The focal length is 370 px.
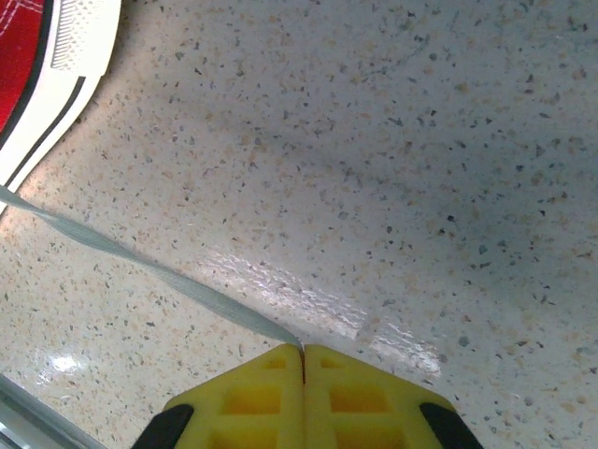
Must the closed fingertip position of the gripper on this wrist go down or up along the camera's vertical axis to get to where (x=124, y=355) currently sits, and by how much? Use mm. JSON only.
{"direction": "down", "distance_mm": 36}

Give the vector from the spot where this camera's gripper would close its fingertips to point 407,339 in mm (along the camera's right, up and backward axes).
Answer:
(39, -7, -44)

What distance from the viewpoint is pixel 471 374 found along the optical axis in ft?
0.427

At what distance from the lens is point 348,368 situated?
0.076 m

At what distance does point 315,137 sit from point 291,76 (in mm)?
25

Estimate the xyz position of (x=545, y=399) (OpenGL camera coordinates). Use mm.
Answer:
(82, -58, -122)

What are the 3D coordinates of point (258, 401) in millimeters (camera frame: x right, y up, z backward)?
(-8, -34, -72)

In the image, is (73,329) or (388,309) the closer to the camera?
(388,309)

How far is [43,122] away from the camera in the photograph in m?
0.170

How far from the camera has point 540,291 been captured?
4.62 inches

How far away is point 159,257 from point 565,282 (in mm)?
166

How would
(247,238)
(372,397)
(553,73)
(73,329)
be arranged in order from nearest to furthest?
(372,397) < (553,73) < (247,238) < (73,329)

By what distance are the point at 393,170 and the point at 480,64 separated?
0.042 meters

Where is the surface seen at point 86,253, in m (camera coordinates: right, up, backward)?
(-0.118, -0.014, -0.200)

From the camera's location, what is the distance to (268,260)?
0.155 metres

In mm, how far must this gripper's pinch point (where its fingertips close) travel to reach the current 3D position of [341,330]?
57

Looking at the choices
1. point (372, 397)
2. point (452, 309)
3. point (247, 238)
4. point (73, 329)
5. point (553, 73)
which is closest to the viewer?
point (372, 397)

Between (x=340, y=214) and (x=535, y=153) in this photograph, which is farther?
(x=340, y=214)

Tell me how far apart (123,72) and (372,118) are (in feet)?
0.393

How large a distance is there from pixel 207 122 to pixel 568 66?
12.8 centimetres

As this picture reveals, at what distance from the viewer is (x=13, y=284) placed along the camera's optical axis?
232 mm

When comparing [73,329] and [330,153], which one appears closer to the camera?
[330,153]

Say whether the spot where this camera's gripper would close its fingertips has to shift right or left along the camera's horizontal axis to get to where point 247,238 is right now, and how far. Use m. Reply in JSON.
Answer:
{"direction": "left", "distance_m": 0.024}

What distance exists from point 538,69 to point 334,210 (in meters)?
0.078

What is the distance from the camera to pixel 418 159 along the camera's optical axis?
12.5cm

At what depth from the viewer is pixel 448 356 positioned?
132 mm

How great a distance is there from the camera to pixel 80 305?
0.209 metres
